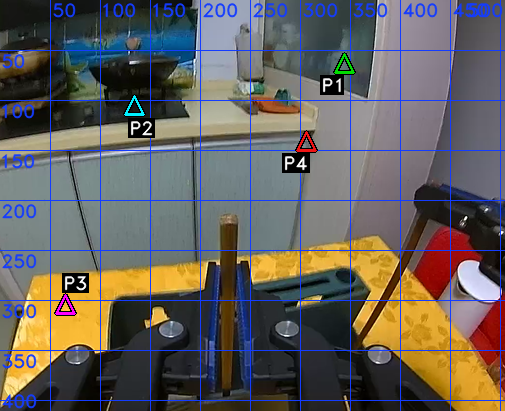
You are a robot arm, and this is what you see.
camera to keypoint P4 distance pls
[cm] 96.4 centimeters.
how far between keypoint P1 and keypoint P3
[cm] 86.8 centimeters.
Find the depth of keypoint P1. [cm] 75.1 centimeters.
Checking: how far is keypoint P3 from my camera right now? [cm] 36.6 centimeters.
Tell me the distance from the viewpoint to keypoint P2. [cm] 95.8 centimeters.
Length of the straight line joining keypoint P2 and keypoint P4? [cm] 61.4 centimeters.
